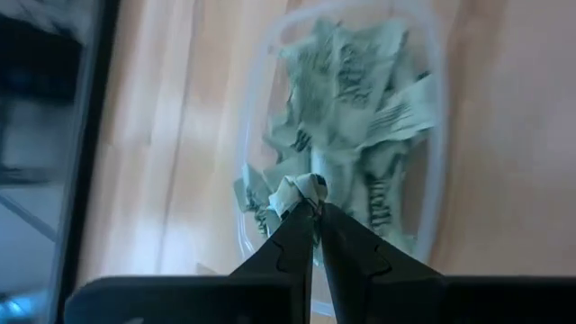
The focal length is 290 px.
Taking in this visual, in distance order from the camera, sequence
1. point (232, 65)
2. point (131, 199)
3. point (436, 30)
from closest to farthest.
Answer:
point (436, 30) → point (232, 65) → point (131, 199)

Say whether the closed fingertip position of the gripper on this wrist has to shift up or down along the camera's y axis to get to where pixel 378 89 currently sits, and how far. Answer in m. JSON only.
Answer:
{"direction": "up", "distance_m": 0.053}

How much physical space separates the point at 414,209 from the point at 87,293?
0.149 m

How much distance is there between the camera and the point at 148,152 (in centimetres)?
27.8

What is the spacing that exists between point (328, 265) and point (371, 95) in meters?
0.079

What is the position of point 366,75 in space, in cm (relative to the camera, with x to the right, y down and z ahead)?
(3.5, -4.1, 13.2)

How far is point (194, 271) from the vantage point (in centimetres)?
23.5

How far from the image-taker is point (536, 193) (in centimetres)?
12.8

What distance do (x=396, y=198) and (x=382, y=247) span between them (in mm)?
72

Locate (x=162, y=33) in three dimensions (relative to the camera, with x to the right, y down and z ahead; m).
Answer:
(-0.123, -0.126, 0.279)

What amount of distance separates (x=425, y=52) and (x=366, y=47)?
0.146ft

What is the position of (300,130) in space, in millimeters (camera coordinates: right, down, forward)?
(5, -16, 138)

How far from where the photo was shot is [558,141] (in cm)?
12.5

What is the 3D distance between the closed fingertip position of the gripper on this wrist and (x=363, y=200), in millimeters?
32

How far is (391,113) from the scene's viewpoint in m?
0.126

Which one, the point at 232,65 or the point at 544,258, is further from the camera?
the point at 232,65

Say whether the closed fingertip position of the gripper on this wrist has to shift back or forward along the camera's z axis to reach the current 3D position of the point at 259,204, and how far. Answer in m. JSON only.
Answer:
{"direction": "forward", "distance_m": 0.031}

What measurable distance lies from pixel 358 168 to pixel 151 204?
21.5cm

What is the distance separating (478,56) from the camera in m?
0.143

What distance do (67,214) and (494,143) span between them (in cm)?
39.8

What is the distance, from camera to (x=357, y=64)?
0.435 feet

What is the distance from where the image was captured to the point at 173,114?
0.262 metres

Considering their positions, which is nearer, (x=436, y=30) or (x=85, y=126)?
(x=436, y=30)

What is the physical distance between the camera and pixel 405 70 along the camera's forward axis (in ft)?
0.431

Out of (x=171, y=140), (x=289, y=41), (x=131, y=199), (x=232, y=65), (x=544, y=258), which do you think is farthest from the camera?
(x=131, y=199)

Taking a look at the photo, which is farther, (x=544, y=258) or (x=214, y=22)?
(x=214, y=22)

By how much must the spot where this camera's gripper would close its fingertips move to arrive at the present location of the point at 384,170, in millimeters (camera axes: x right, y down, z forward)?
(33, -16, 24)
